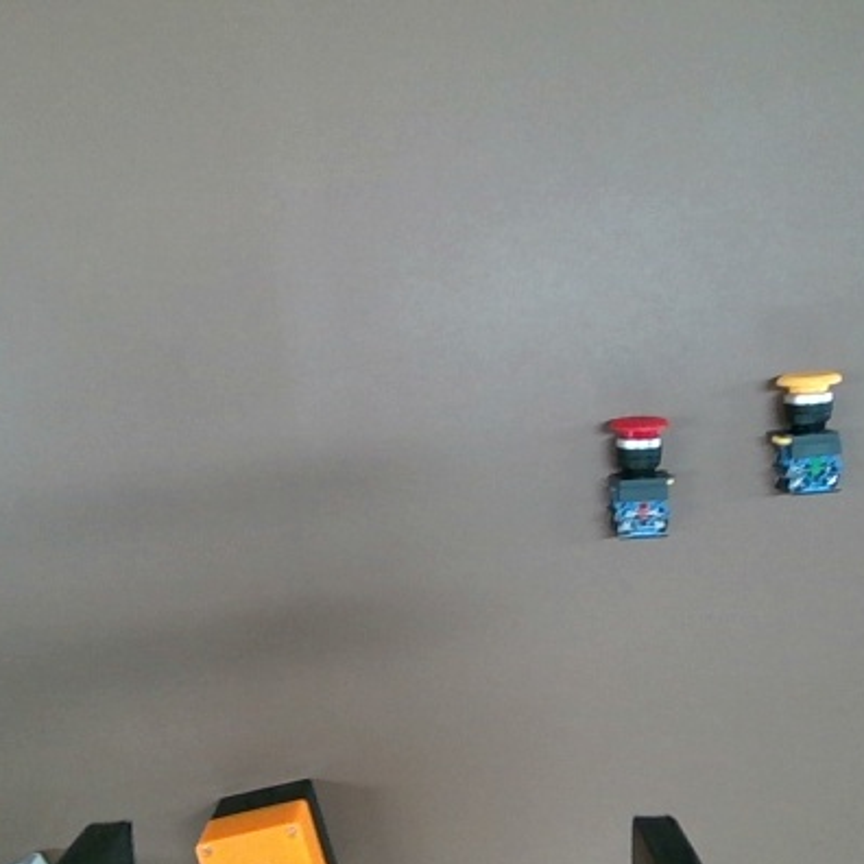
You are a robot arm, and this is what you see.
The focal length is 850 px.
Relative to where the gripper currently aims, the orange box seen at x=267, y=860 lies 3.9 inches to the left and 8.1 inches down.
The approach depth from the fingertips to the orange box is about 14.6 inches.
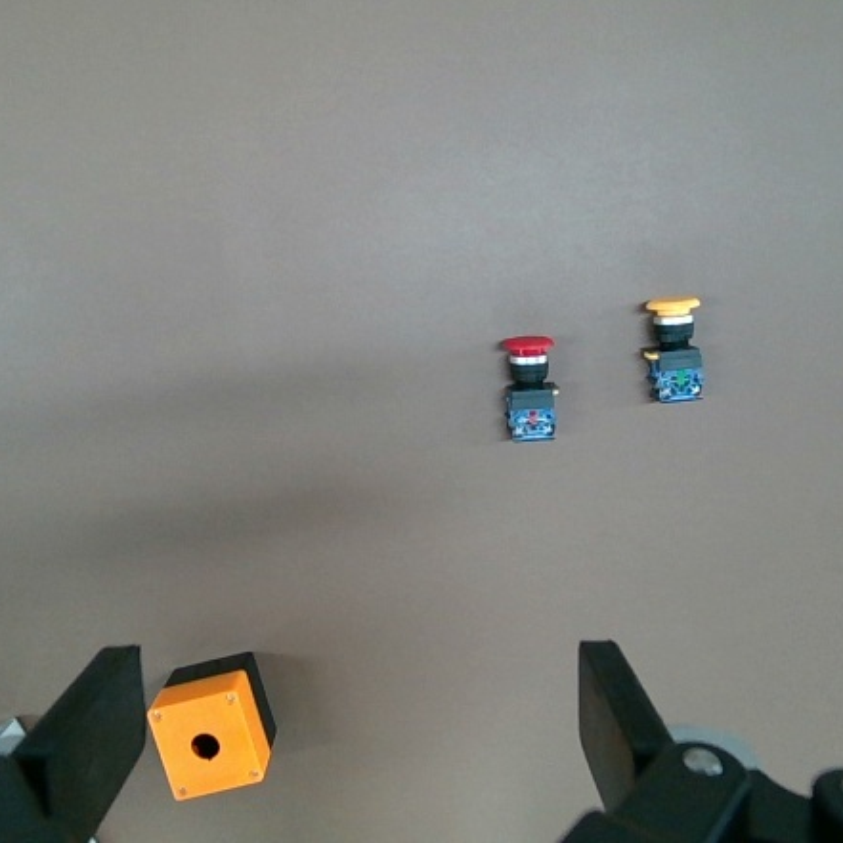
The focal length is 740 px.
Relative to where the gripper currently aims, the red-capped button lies 4.0 inches to the right and 1.7 inches up.
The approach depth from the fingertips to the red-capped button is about 15.5 inches.
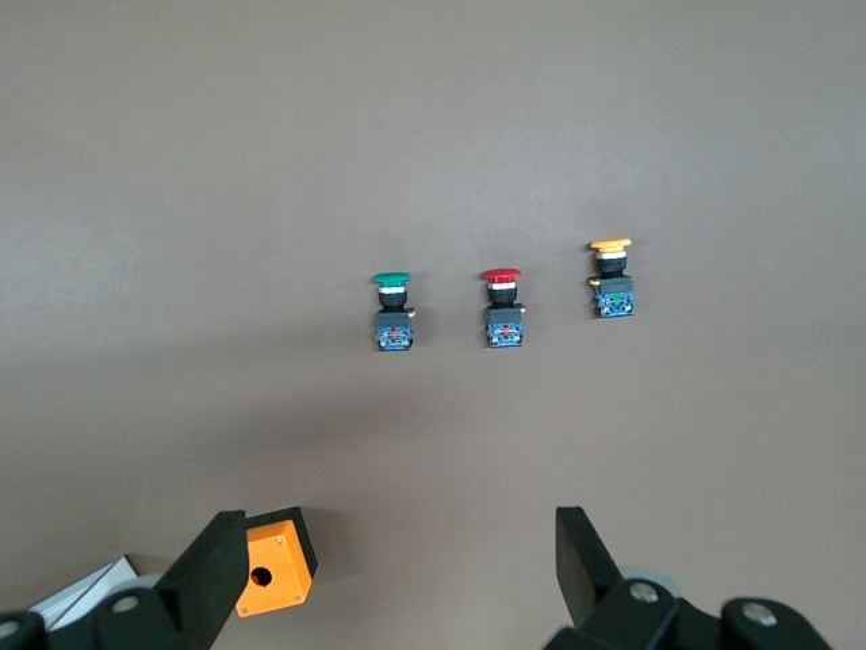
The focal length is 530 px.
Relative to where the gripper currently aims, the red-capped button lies 2.8 inches to the right and 2.7 inches up.
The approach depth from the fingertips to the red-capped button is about 14.3 inches.
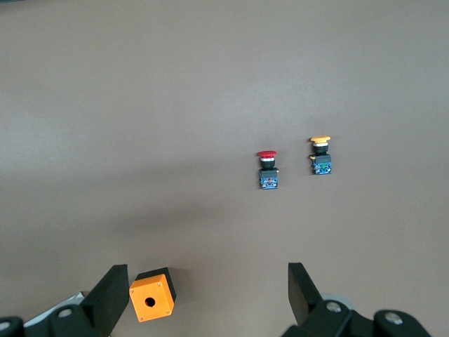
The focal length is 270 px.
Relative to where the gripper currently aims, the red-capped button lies 4.1 inches to the right and 1.8 inches up.
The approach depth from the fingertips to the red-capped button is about 15.4 inches.
